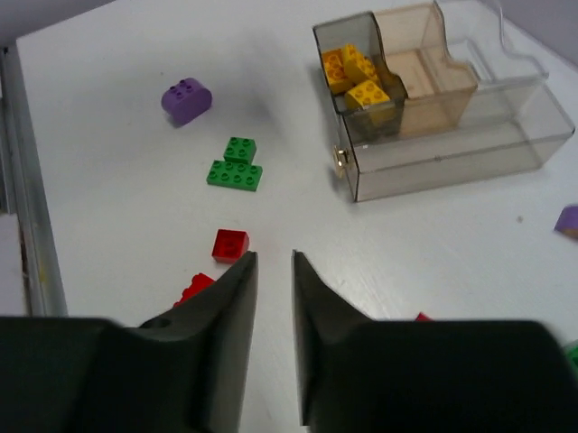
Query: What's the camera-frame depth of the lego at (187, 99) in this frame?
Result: The lego at (187, 99) is at a depth of 46.7 cm.
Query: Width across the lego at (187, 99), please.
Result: The real width of the lego at (187, 99) is roughly 5.9 cm.
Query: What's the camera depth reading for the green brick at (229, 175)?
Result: Relative to the camera, the green brick at (229, 175) sits at a depth of 43.4 cm.
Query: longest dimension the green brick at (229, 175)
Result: The estimate for the length of the green brick at (229, 175) is 6.4 cm.
